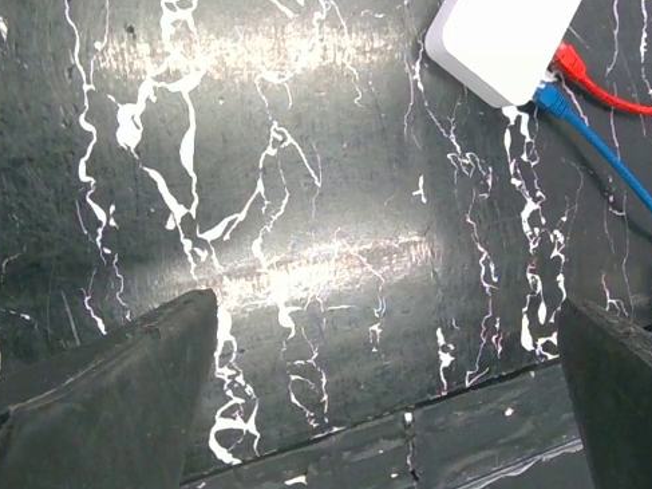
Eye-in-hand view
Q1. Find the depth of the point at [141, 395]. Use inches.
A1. about 4.4 inches

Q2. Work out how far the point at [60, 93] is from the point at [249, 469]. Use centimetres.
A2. about 21.6 centimetres

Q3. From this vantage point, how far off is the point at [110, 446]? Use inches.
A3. about 3.9 inches

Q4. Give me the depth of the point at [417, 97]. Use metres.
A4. about 0.331 metres

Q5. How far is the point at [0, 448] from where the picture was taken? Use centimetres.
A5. about 7.4 centimetres

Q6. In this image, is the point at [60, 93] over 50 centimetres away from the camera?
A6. nope

